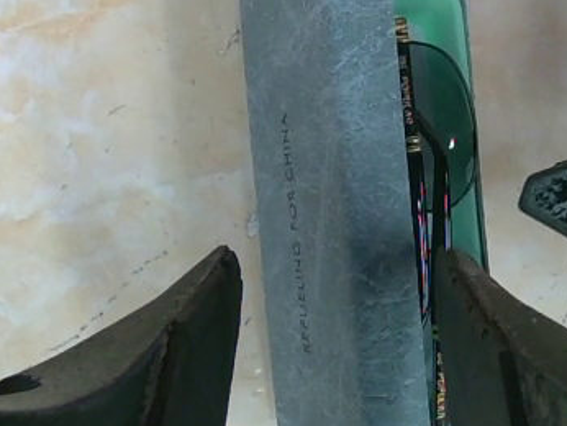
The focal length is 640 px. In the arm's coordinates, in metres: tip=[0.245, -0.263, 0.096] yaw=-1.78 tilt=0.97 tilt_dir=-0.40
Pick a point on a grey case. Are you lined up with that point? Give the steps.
Grey case: pixel (346, 341)
Where the gripper would land if lowered straight down: (338, 265)
Error right in the image ≈ 0.003 m
Error up in the image ≈ -0.019 m
Image right, in the arm's axes = (cos(yaw), sin(yaw)) = (cos(-1.78), sin(-1.78)) = (-0.208, -0.978)
Image up, in the arm's axes = (-sin(yaw), cos(yaw)) = (0.978, -0.208)
Move = error right × image right + error up × image up = 0.003 × (-0.208, -0.978) + (-0.019) × (0.978, -0.208) = (-0.019, 0.001) m
New position = tip + move = (0.245, -0.263) + (-0.019, 0.001) = (0.226, -0.262) m
Length of the move = √((-0.019)² + 0.001²) = 0.019 m
Lined up (within 0.02 m)? 0.019 < 0.02, so yes
